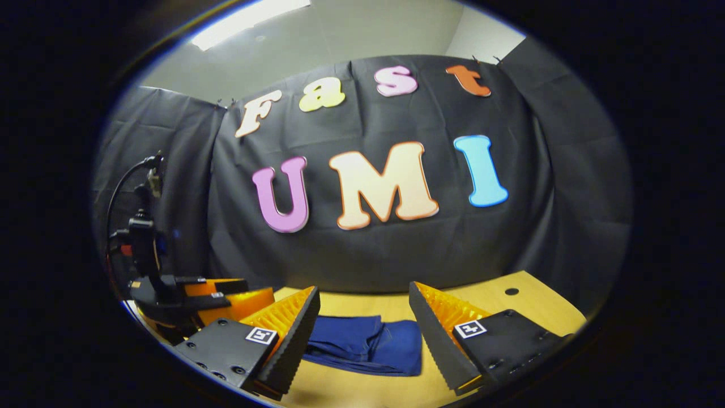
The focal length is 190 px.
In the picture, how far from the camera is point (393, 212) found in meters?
0.58

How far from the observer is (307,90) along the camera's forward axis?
26.28 inches

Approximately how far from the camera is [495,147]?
48.7 cm

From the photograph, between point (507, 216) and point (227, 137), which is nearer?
point (507, 216)

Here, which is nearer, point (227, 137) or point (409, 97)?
point (409, 97)

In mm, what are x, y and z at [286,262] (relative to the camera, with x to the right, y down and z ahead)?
(-335, 266, 709)

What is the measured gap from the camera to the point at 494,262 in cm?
50.8

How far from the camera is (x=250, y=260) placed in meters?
0.76

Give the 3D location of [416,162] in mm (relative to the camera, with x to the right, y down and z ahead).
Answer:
(178, -174, 565)

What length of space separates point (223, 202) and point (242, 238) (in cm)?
26.4

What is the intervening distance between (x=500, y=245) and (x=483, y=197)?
21.0 centimetres

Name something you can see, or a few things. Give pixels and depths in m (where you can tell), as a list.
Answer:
- jeans [368, 344]: 0.302 m
- cable [111, 203]
- ceiling light [249, 20]

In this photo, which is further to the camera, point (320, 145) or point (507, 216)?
point (320, 145)

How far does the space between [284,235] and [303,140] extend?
0.45 m

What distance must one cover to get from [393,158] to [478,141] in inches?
12.89

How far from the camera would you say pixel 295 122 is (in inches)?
26.85

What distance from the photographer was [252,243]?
73.2 centimetres

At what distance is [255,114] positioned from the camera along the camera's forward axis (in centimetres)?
73.6
